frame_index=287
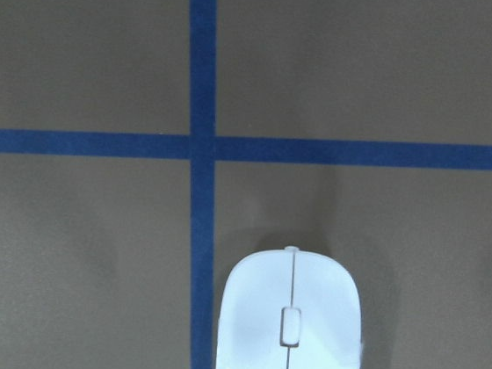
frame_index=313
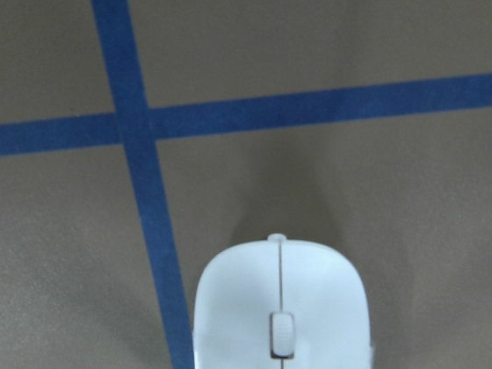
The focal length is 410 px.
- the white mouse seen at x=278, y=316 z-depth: 127mm
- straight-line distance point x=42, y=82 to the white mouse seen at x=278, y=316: 101mm
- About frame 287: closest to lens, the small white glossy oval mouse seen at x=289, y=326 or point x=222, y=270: the small white glossy oval mouse seen at x=289, y=326
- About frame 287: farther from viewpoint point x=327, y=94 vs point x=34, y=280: point x=34, y=280
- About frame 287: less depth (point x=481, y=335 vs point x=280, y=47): point x=280, y=47
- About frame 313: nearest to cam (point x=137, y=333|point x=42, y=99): point x=42, y=99
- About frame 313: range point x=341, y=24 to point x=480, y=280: 101mm
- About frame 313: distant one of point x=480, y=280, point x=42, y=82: point x=480, y=280
